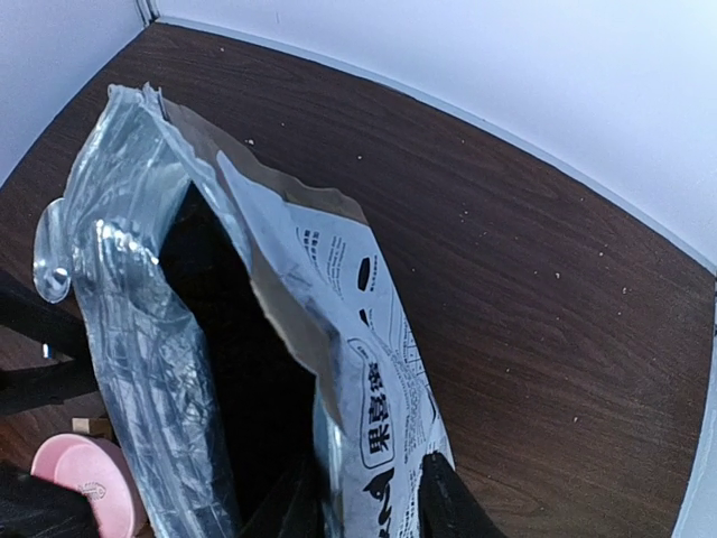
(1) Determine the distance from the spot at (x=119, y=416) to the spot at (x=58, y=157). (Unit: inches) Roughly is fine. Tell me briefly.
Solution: I get 21in.
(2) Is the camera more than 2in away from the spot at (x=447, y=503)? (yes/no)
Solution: Yes.
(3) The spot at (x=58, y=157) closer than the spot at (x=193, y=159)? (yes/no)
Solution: No.
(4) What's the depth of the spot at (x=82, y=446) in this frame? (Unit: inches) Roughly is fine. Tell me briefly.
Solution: Somewhere near 11in.
